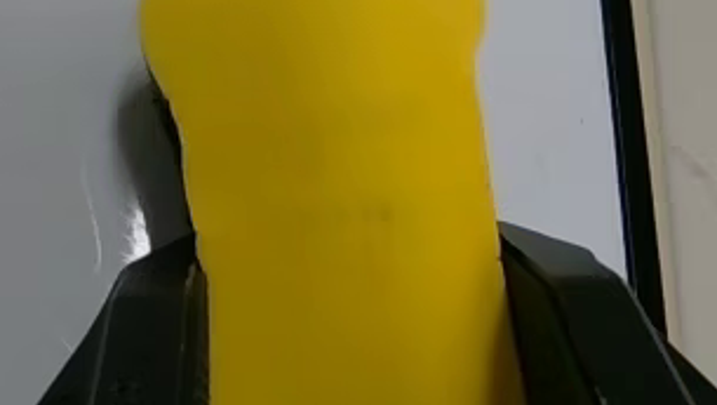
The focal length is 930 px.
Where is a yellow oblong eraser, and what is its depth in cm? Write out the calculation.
Position in the image: (318, 67)
Edges: (207, 279), (498, 238)
Span in the image = √((498 - 207)² + (279 - 238)²) = 294 px
Actual span ≈ 2.9 cm
Depth = focal length × actual span / span in the image = 930 × 2.9 / 294 = 9.2 cm
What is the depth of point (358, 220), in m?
0.09
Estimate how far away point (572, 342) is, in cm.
7.4
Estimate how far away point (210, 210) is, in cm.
9.1
